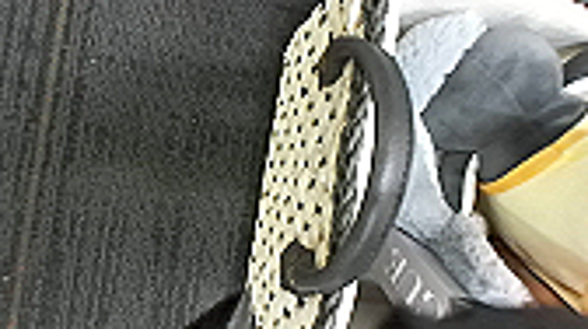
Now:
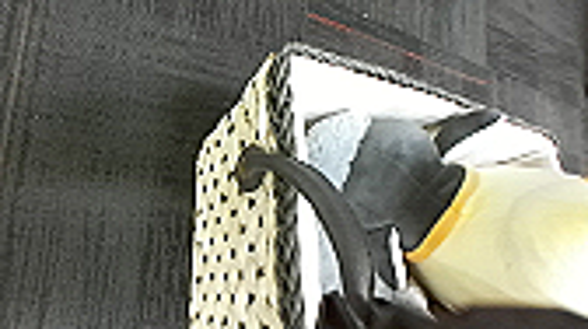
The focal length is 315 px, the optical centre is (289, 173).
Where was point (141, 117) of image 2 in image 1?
[236, 67]
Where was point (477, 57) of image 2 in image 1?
out of view
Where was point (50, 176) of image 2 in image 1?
[111, 150]
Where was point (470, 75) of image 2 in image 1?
out of view
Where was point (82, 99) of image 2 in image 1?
[156, 37]
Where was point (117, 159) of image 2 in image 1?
[201, 127]
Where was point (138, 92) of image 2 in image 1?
[233, 30]
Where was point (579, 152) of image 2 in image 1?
out of view
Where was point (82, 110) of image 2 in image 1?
[156, 53]
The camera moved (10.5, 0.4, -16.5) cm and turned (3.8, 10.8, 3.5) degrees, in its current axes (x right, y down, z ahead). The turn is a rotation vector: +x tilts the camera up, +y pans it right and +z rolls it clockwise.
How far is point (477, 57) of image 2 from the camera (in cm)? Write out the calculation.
In image 1: out of view, so can't triangulate
Depth by eye: about 93.6 cm
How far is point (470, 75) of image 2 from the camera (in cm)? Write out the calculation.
In image 1: out of view, so can't triangulate
Depth by eye: about 91.4 cm
